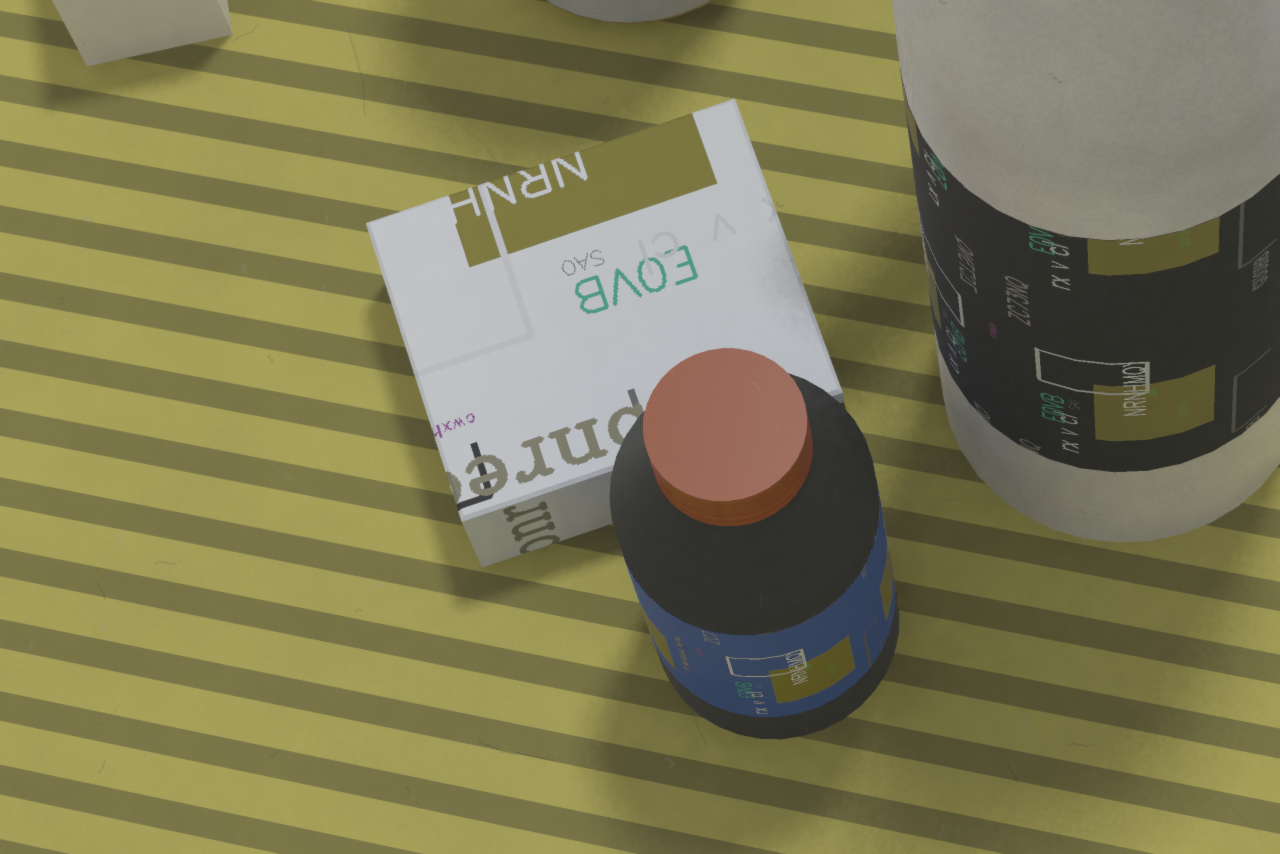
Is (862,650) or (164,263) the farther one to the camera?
(164,263)

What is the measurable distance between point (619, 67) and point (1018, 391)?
0.155 meters

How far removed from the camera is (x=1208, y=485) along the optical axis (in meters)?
0.832

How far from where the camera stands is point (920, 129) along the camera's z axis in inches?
28.56

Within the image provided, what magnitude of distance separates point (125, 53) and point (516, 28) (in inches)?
3.44

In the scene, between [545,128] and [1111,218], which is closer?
[1111,218]

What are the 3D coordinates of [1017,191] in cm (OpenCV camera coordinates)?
(6.4, -4.0, 70.7)

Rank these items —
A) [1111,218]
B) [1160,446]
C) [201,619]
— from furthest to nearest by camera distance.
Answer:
1. [201,619]
2. [1160,446]
3. [1111,218]

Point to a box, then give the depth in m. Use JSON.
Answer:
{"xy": [586, 313], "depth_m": 0.854}

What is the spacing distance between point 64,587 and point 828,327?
17.0 centimetres

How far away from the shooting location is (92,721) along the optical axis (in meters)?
0.865

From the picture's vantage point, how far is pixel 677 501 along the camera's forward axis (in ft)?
2.489

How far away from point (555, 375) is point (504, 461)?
2.1 centimetres

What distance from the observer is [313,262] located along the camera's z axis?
898 millimetres

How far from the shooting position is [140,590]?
2.868 feet

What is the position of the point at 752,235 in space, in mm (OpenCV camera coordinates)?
(23, -39, 857)

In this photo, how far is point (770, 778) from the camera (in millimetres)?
843

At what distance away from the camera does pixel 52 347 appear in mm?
898
